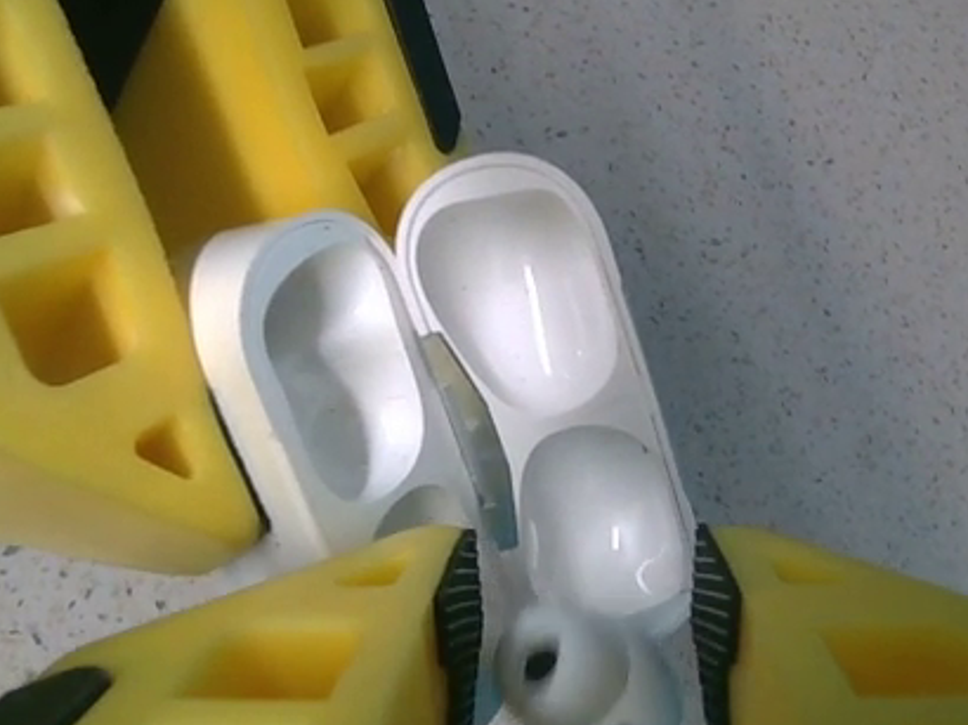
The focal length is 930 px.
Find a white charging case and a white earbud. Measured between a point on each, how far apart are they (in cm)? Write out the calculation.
White charging case: pixel (317, 317), depth ≈ 9.4 cm
White earbud: pixel (584, 678), depth ≈ 8.6 cm
Difference across the image ≈ 4.3 cm
Depth difference = 9.4 - 8.6 = 0.8 cm
Straight-line distance = √(difference across the image² + depth difference²) = √(4.3² + 0.8²) = 4.4 cm
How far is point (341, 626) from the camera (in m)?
0.07
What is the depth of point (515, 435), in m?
0.10
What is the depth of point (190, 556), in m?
0.09
